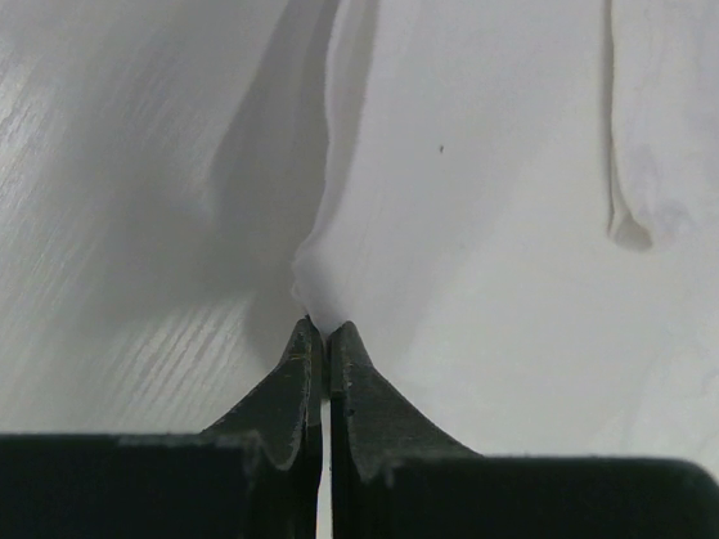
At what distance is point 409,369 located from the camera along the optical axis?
199 mm

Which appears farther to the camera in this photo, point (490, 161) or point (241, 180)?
point (490, 161)

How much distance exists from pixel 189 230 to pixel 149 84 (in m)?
0.038

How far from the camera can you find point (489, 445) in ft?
0.767

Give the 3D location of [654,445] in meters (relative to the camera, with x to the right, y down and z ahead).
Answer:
(0.150, 0.090, 0.291)

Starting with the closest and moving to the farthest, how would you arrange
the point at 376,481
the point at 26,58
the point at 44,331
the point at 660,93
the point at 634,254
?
the point at 376,481
the point at 26,58
the point at 44,331
the point at 660,93
the point at 634,254

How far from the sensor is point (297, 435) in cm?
7.7

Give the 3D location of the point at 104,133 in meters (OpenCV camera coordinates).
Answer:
(-0.062, -0.033, 0.131)

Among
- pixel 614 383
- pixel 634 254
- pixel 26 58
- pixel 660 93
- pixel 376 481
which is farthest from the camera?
pixel 614 383

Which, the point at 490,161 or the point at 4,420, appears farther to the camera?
the point at 490,161

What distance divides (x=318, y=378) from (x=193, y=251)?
0.064 m

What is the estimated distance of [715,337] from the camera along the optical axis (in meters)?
0.281

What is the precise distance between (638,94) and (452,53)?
0.082 meters

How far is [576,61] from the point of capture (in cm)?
18.7

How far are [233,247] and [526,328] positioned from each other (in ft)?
0.402

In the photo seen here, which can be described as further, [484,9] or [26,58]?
[484,9]

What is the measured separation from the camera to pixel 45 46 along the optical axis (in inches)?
4.70

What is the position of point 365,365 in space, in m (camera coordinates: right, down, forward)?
(0.001, 0.019, 0.109)

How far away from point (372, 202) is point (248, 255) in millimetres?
41

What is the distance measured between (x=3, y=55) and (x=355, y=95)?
86 millimetres

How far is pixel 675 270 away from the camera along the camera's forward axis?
249mm

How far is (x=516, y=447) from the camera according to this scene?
241mm

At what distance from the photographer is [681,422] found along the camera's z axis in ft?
0.967
